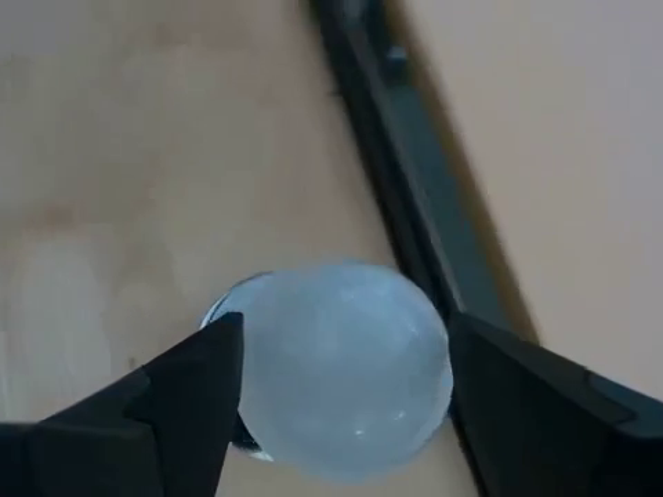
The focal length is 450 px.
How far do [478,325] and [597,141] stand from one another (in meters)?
0.285

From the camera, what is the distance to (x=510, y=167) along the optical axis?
29.7 centimetres

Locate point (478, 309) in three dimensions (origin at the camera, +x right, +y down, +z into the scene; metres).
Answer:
(0.086, 0.036, 0.271)

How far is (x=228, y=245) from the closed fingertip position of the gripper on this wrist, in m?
0.151

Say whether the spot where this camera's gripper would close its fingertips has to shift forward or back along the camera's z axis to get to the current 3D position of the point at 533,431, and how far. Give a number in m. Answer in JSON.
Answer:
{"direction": "back", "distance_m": 0.036}

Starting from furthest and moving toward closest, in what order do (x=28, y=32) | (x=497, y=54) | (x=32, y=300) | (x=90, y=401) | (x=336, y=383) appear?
(x=497, y=54) > (x=28, y=32) > (x=32, y=300) > (x=336, y=383) > (x=90, y=401)

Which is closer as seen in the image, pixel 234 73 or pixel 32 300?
pixel 32 300

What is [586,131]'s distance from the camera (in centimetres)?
32.1

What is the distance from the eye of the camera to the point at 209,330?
9.1cm

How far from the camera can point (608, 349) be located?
11.22 inches

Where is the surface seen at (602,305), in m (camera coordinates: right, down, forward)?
(0.170, 0.036, 0.291)

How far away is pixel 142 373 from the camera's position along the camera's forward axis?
70mm

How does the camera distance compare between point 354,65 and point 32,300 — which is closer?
point 32,300

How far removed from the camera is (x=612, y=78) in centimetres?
33.8

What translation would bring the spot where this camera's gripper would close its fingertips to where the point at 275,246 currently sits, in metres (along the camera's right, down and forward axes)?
(-0.035, -0.020, 0.143)

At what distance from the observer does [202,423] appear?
0.246 ft

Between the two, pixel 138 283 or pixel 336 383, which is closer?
pixel 336 383

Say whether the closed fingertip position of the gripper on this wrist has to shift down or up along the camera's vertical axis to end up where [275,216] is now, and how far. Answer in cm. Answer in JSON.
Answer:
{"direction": "up", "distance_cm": 3.7}

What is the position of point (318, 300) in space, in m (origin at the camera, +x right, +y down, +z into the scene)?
(-0.003, 0.012, 0.104)

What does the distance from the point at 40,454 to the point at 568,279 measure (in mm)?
306

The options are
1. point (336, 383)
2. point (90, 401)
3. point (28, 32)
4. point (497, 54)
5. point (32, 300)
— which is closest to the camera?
point (90, 401)

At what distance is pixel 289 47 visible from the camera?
28.2 cm

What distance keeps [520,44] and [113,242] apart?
0.301 meters

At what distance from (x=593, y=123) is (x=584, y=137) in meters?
0.014

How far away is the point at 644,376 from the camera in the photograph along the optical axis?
0.287 metres

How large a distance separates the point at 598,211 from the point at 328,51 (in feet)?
0.678

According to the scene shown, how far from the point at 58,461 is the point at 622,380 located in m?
0.322
